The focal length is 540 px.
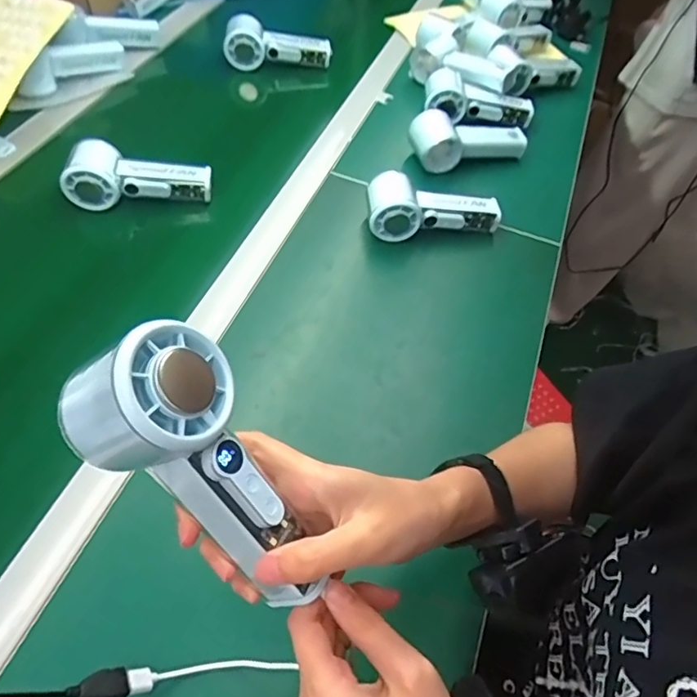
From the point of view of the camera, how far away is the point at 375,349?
53.7 centimetres

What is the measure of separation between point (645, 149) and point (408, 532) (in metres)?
1.035

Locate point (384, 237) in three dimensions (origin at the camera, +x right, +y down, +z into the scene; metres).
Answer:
(0.041, -0.126, 0.612)

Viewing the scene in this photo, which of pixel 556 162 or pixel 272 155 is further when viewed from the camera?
pixel 272 155

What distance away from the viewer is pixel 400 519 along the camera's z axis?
26.9 centimetres

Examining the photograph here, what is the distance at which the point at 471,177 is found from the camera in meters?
0.742

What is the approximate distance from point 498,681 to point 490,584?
0.205m

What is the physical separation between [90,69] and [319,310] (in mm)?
549

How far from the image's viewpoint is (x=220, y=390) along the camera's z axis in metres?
0.252

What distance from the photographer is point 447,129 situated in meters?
0.676

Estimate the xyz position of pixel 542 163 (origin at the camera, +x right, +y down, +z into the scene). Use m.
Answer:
(0.282, -0.268, 0.775)

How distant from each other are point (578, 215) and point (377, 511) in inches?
43.78

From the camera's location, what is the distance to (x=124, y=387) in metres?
0.215

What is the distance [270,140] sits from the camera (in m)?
1.000

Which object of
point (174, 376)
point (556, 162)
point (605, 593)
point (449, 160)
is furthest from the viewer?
point (556, 162)

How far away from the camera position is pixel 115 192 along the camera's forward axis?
24.21 inches

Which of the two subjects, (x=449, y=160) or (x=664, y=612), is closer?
(x=664, y=612)

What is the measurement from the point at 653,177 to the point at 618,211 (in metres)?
0.106

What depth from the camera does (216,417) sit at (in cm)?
24.4

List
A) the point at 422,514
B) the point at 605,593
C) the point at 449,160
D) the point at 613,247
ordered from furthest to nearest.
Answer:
the point at 613,247 → the point at 449,160 → the point at 605,593 → the point at 422,514

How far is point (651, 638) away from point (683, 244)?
1298mm

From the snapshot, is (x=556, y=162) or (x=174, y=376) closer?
(x=174, y=376)

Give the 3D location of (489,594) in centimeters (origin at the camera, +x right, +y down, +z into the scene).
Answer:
(8.3, 14.4, 31.9)
